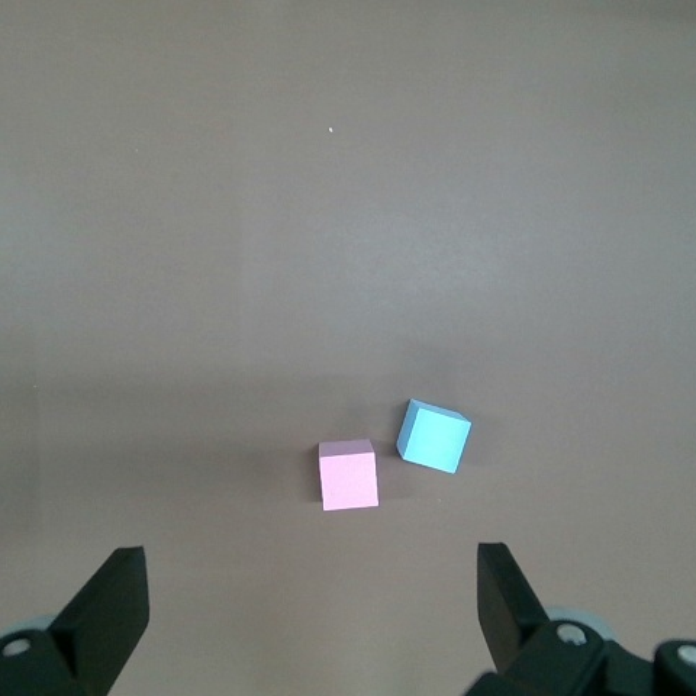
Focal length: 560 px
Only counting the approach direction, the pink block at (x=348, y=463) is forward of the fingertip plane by 0.43 m.
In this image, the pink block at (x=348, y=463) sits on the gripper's right.
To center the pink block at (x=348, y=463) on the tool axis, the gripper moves 0.01 m to the right and 0.11 m down.
